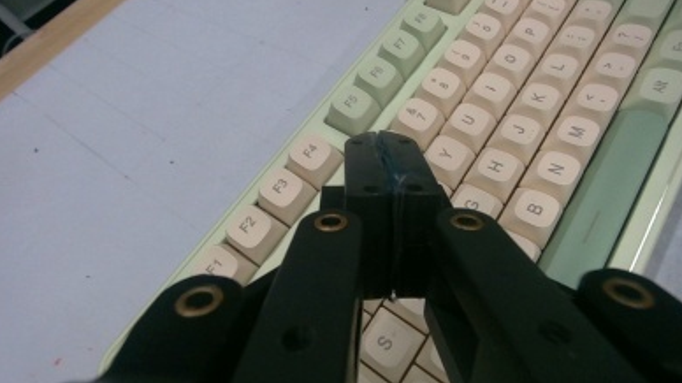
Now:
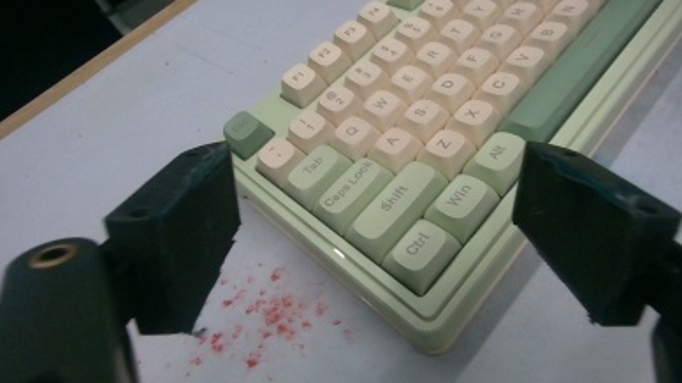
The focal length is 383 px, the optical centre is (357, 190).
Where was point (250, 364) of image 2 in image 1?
out of view
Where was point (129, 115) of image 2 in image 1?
out of view
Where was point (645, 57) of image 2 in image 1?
[651, 245]
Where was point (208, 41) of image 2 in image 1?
[92, 115]
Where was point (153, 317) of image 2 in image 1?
on the gripper
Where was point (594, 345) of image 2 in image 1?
out of view
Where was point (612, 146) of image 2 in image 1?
hidden
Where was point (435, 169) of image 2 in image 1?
out of view
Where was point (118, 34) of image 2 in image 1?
out of view
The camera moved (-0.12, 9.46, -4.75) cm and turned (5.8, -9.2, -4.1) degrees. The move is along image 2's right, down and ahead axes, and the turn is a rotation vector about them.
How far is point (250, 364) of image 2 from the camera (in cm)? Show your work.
Match in image 1: out of view, so can't triangulate
Depth ≈ 14.9 cm
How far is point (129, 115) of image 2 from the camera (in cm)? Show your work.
Match in image 1: out of view, so can't triangulate
Depth ≈ 29.0 cm
